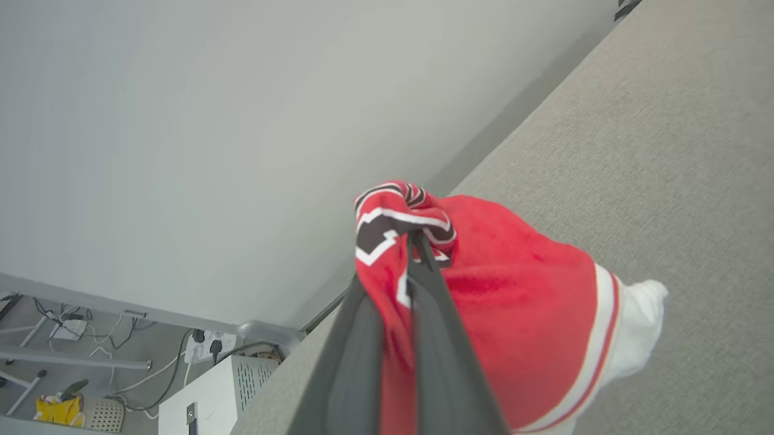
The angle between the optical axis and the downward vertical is 44°.
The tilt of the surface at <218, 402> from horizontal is 5°.
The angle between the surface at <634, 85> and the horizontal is 0°.
